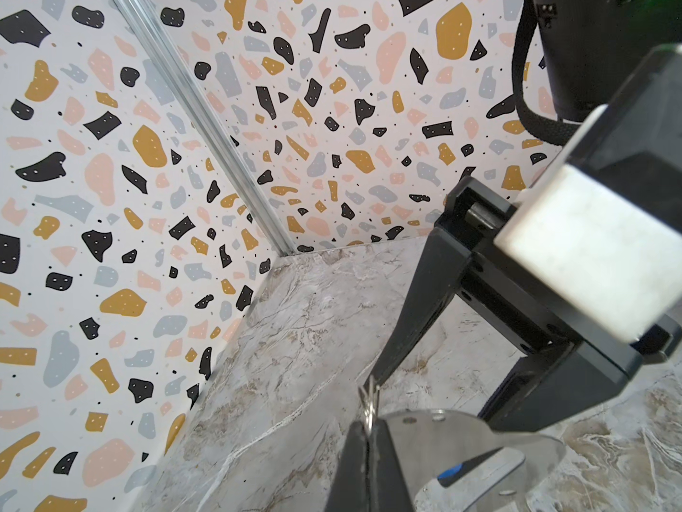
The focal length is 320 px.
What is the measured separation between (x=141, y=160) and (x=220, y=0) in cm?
28.0

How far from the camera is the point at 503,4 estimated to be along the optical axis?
44.0 cm

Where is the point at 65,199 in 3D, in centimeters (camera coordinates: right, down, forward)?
(-38.1, -7.3, 47.8)

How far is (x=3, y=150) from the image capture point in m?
0.43

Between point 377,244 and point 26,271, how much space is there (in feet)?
1.76

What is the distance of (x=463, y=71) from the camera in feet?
1.65

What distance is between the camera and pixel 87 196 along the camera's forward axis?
0.50 metres

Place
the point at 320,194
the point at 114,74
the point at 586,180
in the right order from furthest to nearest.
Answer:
the point at 320,194 > the point at 114,74 > the point at 586,180

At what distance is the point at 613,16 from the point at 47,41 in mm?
660

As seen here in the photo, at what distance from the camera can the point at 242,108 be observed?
0.66 meters

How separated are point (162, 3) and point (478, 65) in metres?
0.54

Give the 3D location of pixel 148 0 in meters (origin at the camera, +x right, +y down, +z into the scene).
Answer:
(-0.325, -0.407, 0.578)

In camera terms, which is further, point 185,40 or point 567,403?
point 185,40

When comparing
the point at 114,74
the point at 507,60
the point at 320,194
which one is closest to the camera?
the point at 507,60

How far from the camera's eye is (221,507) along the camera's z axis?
42.1 centimetres

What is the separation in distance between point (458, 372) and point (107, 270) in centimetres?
52.9

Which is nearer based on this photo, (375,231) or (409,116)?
(409,116)

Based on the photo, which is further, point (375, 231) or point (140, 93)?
point (375, 231)

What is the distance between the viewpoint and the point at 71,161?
0.49m

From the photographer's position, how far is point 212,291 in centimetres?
66.5

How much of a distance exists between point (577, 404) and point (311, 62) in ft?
1.96

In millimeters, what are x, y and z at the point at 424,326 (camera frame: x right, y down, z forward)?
(41, 32, 151)

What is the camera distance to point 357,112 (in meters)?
0.60
